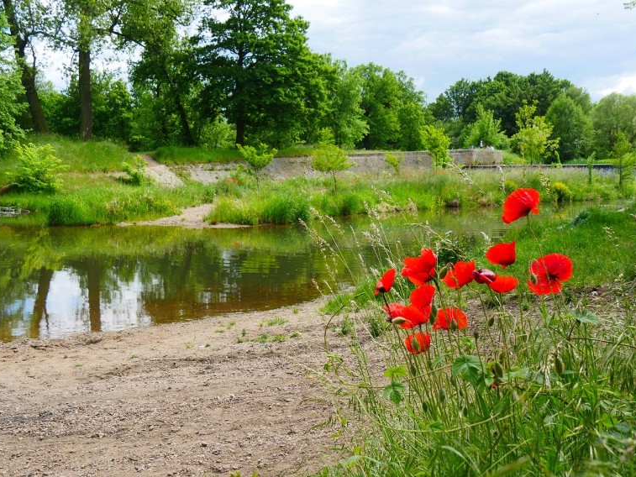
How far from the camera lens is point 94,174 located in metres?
27.1

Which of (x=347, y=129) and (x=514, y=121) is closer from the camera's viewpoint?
(x=347, y=129)

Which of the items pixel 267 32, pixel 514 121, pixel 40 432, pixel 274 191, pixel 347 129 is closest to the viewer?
pixel 40 432

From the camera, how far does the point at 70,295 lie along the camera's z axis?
33.3 feet

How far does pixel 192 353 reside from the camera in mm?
5952

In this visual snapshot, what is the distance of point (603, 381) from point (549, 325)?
30 centimetres

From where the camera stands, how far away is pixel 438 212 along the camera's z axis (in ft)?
81.6

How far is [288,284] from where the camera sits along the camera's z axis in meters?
10.8

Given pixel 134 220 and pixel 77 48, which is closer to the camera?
pixel 134 220

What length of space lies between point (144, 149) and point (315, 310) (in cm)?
3549

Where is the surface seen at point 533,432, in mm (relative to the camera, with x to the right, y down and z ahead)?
(669, 603, 1703)

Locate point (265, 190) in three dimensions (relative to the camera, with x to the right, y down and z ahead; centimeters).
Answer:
(-240, -223, 2567)

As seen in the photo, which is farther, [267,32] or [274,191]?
[267,32]

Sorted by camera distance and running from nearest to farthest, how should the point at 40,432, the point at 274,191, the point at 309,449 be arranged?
1. the point at 309,449
2. the point at 40,432
3. the point at 274,191

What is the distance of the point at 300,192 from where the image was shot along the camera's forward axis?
2577 centimetres

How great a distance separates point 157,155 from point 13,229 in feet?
46.8

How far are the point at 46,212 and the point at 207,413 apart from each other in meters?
21.0

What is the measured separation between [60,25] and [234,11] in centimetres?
1049

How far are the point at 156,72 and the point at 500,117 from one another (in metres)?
46.2

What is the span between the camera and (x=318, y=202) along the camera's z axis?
76.4 feet

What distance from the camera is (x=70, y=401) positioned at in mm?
4595

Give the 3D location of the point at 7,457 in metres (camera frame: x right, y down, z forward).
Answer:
(-1.98, 1.40, 3.60)

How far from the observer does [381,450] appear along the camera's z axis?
241 cm
